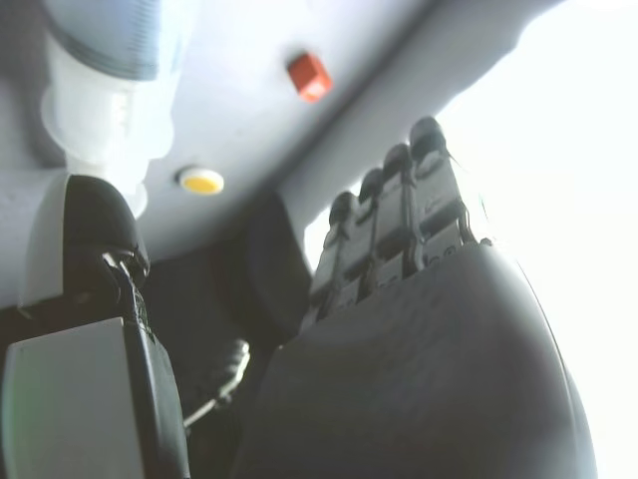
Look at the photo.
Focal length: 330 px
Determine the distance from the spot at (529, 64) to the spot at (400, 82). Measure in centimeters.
15.3 centimeters
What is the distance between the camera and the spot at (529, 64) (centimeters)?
32.9 centimeters
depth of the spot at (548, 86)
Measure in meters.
0.324 meters
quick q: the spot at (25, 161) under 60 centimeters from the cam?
Yes
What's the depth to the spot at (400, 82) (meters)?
0.425 meters
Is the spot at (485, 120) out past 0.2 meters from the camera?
Yes
